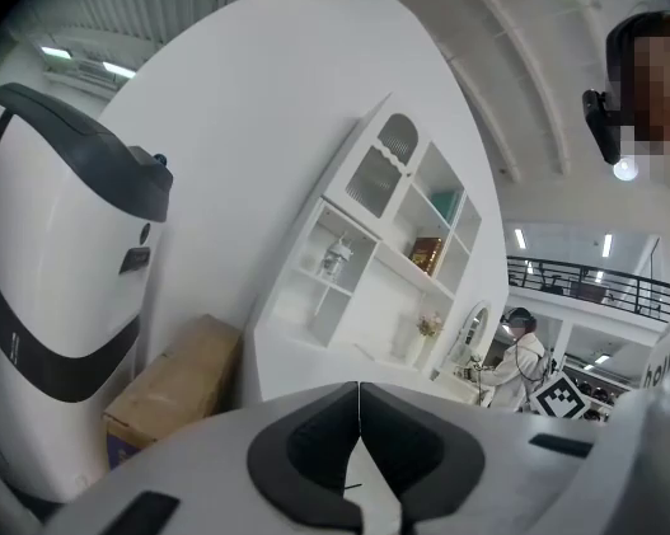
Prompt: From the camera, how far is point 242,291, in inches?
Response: about 31.2 in

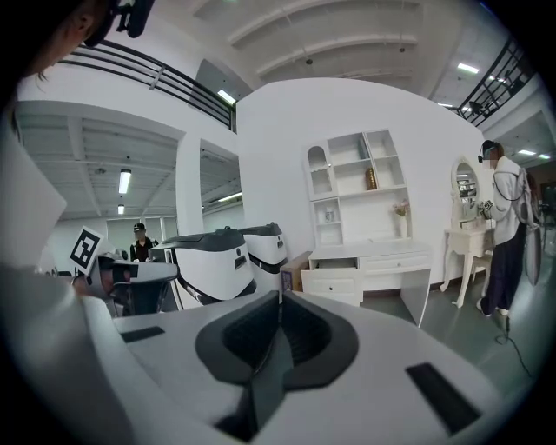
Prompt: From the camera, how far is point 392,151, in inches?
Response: about 40.0 in

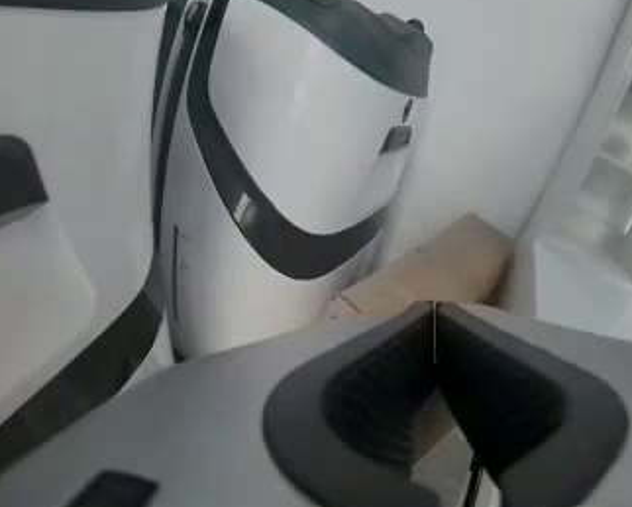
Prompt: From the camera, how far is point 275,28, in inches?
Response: about 14.4 in

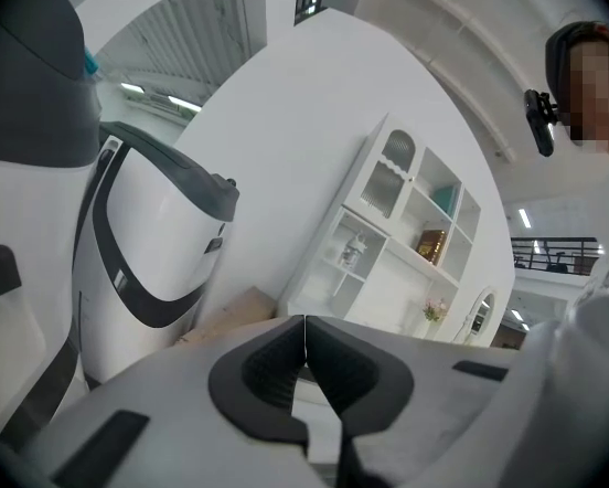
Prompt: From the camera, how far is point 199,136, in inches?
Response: about 34.0 in

